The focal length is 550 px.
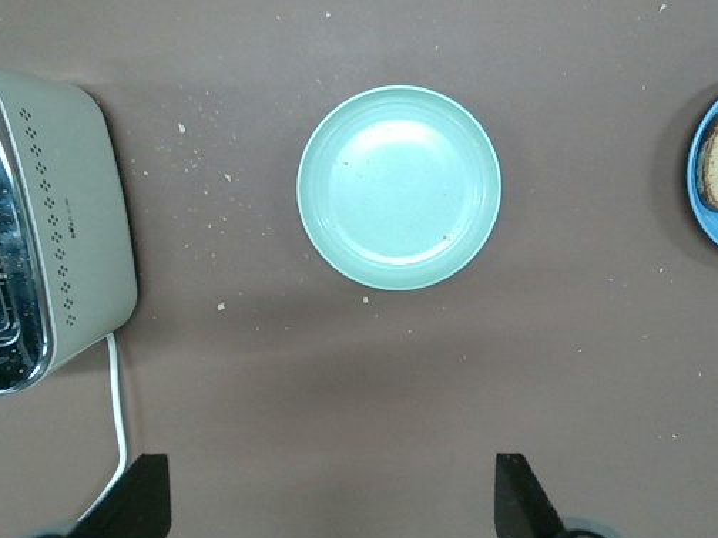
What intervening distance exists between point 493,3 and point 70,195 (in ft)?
1.375

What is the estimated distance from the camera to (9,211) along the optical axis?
383 mm

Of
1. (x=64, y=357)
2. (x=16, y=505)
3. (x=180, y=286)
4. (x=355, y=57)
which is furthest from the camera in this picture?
(x=16, y=505)

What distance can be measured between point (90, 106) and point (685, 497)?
75.3cm

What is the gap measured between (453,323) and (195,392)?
0.286 m

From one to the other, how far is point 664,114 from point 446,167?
0.226m

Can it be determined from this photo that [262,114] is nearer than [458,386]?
Yes

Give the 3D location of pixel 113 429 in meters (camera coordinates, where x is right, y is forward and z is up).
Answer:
(-0.268, 0.608, -0.175)

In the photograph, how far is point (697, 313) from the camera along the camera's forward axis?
579 millimetres

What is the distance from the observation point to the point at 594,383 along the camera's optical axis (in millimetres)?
595

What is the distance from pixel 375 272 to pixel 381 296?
3.1 cm

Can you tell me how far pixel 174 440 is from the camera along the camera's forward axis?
611 millimetres

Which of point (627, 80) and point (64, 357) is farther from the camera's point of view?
point (627, 80)

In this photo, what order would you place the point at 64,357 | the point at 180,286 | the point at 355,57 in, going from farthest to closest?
the point at 180,286 → the point at 355,57 → the point at 64,357

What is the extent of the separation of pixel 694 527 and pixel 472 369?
1.071ft

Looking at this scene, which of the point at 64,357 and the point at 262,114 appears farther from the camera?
the point at 262,114

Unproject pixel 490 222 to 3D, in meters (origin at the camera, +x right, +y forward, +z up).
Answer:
(0.130, 0.541, 0.046)

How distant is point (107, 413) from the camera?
0.605 meters

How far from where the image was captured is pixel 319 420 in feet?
1.987

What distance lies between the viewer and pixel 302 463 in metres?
0.616

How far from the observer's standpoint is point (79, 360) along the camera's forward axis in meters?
0.593

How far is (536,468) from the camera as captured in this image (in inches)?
24.22

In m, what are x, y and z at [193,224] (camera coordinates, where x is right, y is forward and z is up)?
(-0.169, 0.565, 0.046)
